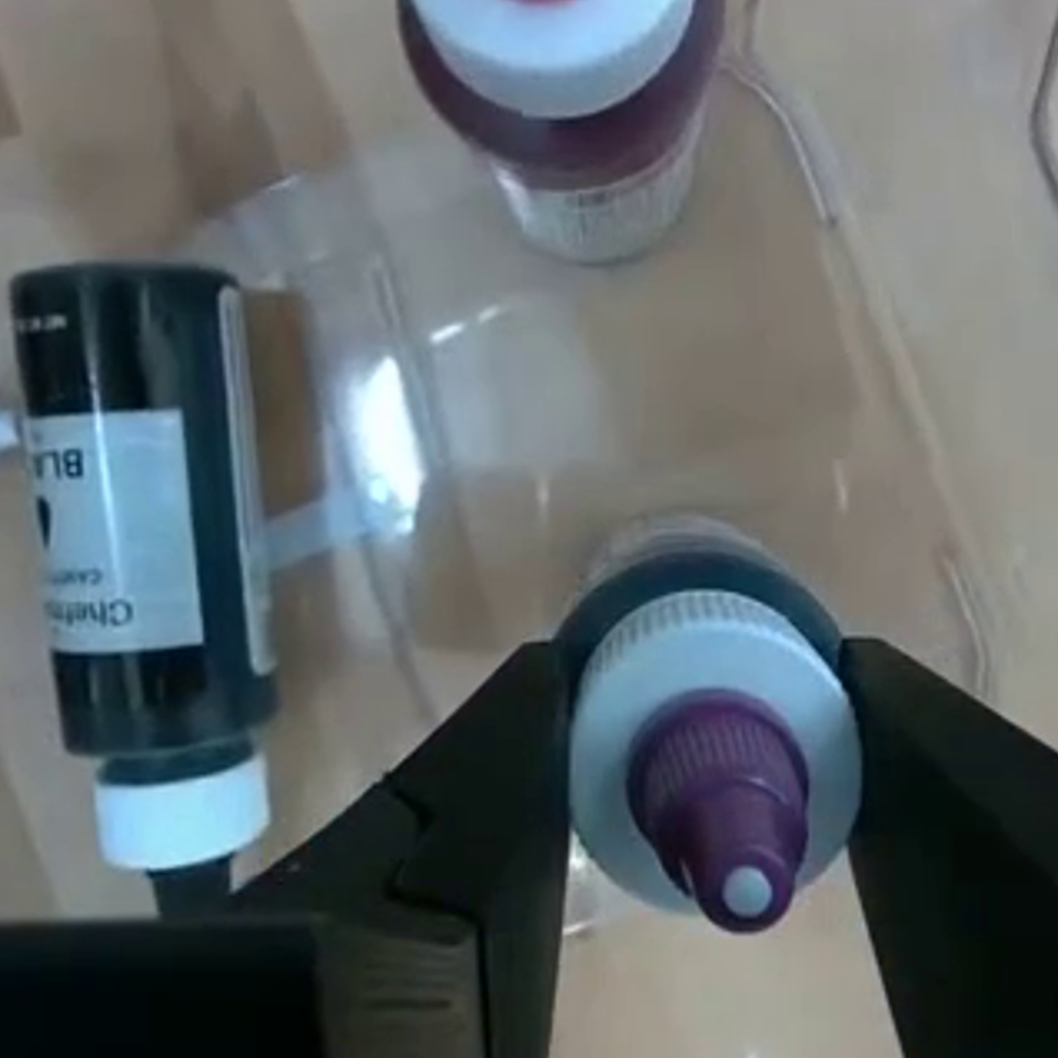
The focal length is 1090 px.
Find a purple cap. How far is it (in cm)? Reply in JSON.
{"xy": [706, 756], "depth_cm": 8.8}
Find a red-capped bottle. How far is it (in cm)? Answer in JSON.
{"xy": [550, 48], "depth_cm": 9.6}
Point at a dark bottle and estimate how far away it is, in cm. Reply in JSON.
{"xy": [138, 560], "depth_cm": 16.6}
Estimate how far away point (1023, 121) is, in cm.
19.1
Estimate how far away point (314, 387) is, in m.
0.201
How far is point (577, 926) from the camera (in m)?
0.210
